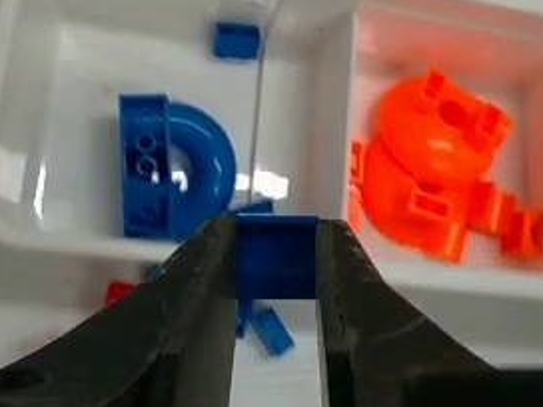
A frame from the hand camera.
Could you work out the distance between point (18,96) and point (370,284)?
A: 276 millimetres
B: 155 millimetres

B

dist point (132,206) to point (228,0)?
A: 46 millimetres
B: 74 millimetres

B

how far away is point (26,40) from the camera in this shot
A: 504 millimetres
B: 231 millimetres

B

the depth at point (370,284)?
A: 205 millimetres
B: 106 millimetres
C: 55 millimetres

B

Work out how far point (48,74) is from the camera's viewpoint.
A: 468 millimetres
B: 266 millimetres

B

What distance is point (132,206) from the camera at?
A: 248 millimetres
B: 518 millimetres

A

Distance, point (438,36) to point (26,40)?
A: 135 millimetres
B: 75 millimetres

A

What's the depth to point (438,36)?
A: 267 millimetres
B: 147 millimetres

A

